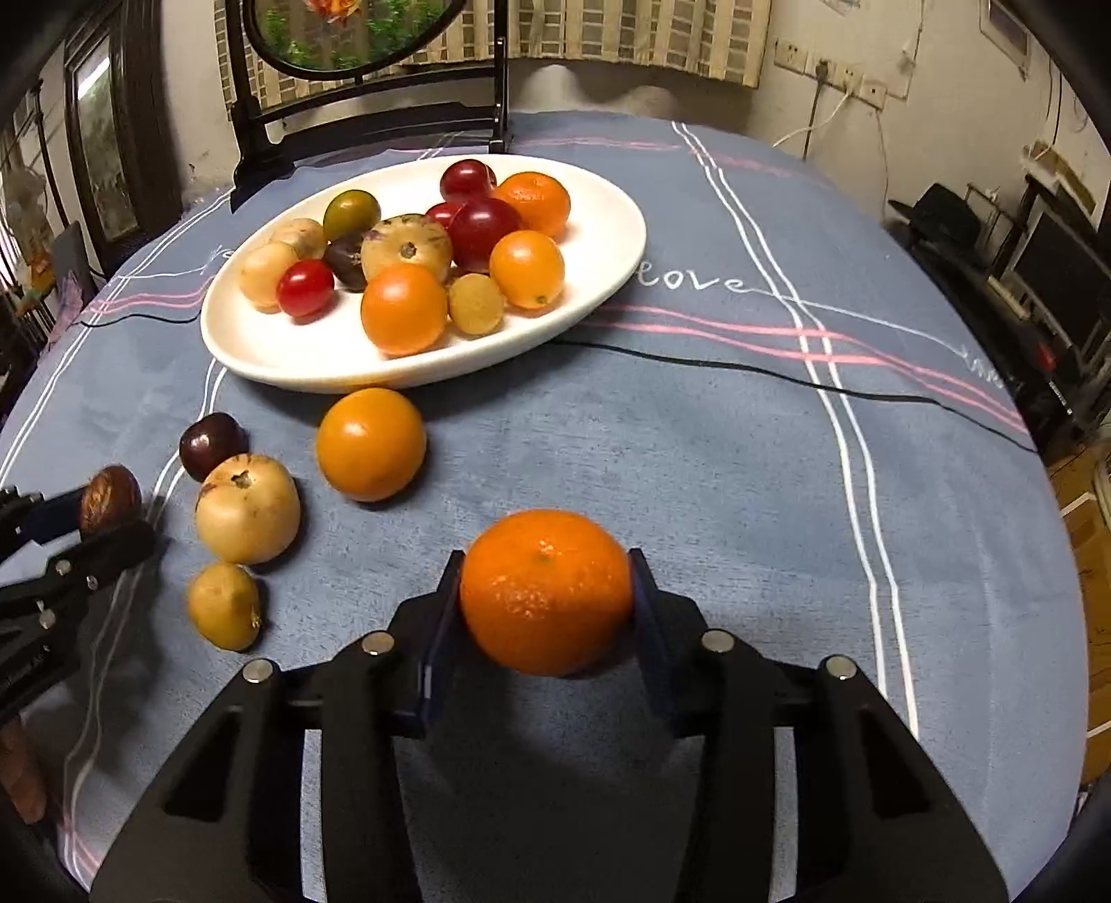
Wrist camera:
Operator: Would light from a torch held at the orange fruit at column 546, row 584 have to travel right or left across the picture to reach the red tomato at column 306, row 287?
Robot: Left.
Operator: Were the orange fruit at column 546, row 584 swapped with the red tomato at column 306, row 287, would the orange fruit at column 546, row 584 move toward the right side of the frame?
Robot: No.
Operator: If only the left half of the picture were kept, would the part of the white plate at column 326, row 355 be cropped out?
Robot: No.
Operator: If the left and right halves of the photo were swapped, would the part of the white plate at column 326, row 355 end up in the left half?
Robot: No.
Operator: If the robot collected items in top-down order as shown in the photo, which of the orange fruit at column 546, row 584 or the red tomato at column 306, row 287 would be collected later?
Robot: The orange fruit.
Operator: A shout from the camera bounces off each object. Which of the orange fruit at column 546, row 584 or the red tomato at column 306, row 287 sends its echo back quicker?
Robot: The orange fruit.
